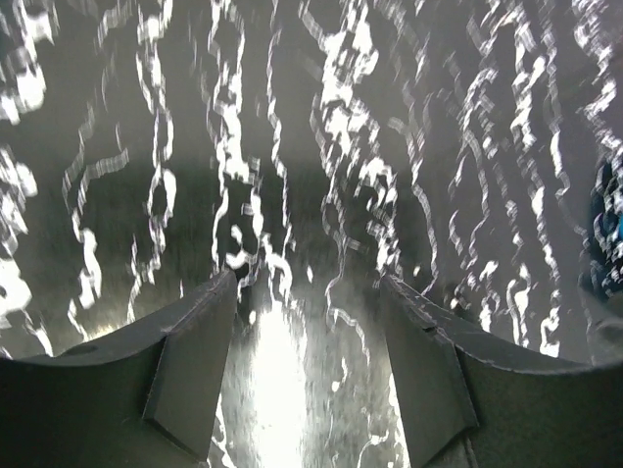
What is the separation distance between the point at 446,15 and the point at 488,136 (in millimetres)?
140

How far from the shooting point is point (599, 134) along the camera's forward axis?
445mm

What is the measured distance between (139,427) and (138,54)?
1.067 feet

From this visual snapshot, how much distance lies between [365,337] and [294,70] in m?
0.25

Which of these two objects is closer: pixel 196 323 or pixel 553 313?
pixel 196 323

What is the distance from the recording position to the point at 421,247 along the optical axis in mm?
357

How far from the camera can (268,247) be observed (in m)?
0.32

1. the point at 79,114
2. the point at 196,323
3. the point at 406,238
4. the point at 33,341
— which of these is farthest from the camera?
the point at 406,238

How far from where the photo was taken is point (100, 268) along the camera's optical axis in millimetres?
282

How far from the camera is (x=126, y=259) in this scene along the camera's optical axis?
0.944 feet

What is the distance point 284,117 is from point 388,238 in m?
0.14

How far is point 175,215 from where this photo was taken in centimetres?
30.3

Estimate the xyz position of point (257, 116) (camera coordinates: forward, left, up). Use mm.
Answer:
(334, 47, 102)

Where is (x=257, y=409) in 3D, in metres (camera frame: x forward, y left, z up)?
(0.295, 0.042, -0.137)

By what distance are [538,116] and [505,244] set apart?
6.25 inches

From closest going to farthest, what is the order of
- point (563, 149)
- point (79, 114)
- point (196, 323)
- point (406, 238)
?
point (196, 323) < point (79, 114) < point (406, 238) < point (563, 149)

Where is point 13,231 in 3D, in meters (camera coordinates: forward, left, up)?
(0.271, 0.213, 0.002)

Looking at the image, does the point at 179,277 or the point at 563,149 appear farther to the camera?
the point at 563,149

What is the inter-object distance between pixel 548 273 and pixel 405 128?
21.2 centimetres

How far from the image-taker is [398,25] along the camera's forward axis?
0.39 metres

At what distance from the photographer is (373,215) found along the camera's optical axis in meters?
0.35

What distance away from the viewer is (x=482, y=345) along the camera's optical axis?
8.4 cm
